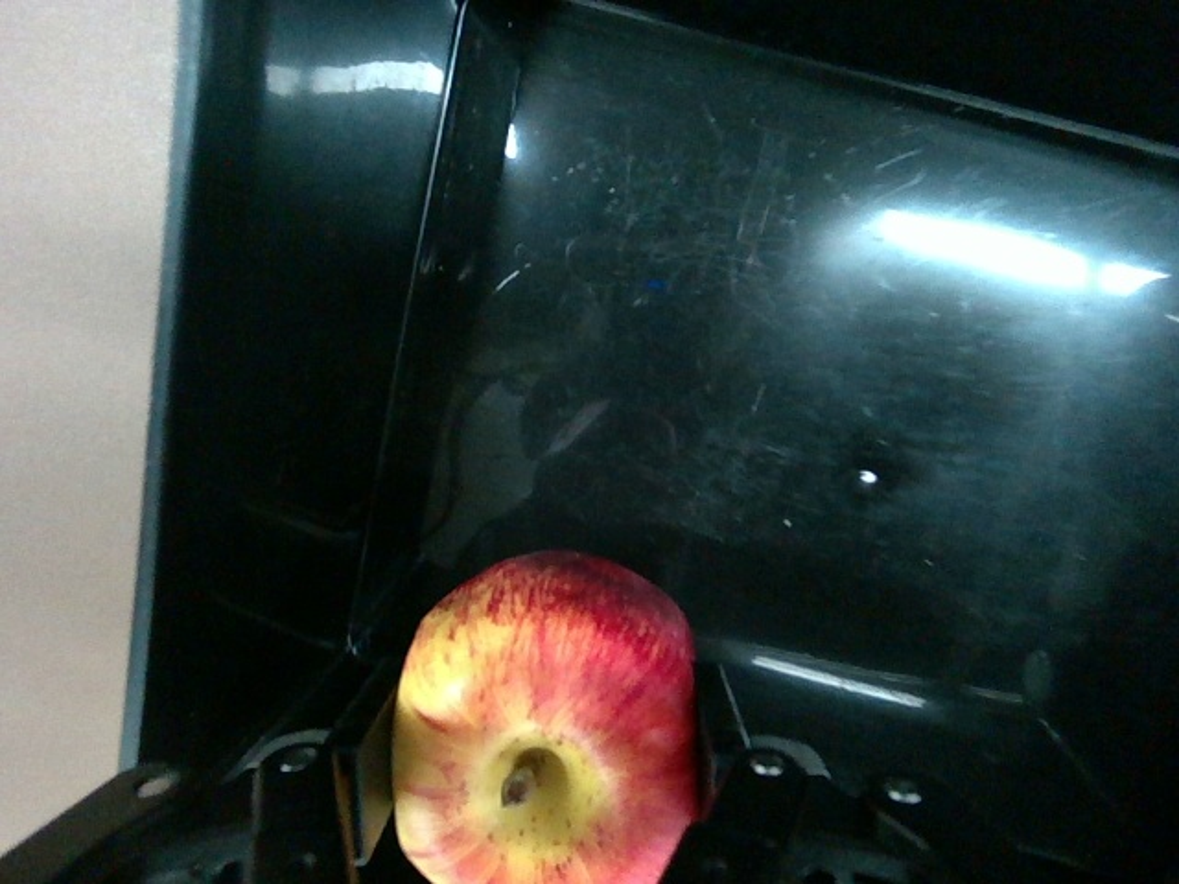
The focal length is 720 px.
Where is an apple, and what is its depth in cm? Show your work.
Position in the image: (546, 768)
Opposite edges: (395, 717), (695, 717)
Apparent size = 695 - 395 = 300 px
Actual size: about 5.7 cm
Distance from the camera = focal length * actual size / apparent size = 720 * 5.7 / 300 = 13.7 cm
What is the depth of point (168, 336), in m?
0.12
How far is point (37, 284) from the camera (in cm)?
23.2
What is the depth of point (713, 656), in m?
0.24
